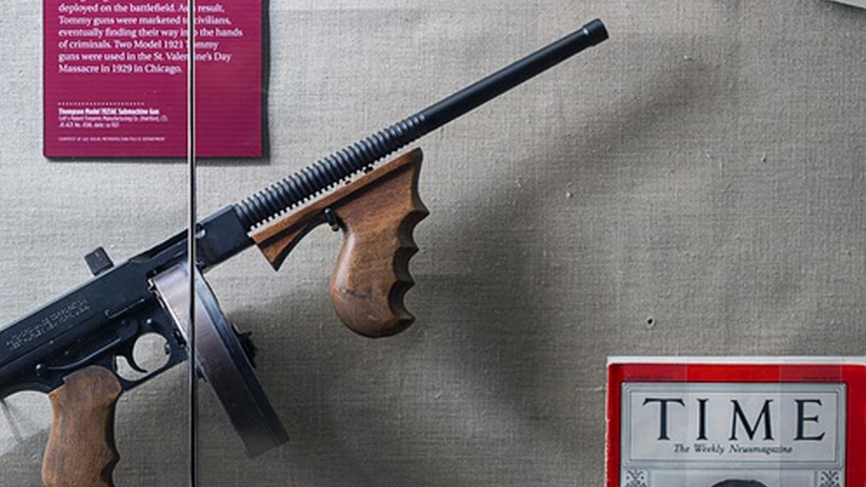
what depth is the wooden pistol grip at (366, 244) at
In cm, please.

125.3 centimeters

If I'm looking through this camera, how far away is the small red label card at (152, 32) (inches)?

48.9 inches

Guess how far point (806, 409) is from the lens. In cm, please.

126.2 centimeters

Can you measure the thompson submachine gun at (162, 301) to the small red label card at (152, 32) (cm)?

19.2 centimeters

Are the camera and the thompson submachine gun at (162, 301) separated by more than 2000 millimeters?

no

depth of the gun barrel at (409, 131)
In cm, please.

124.6 centimeters

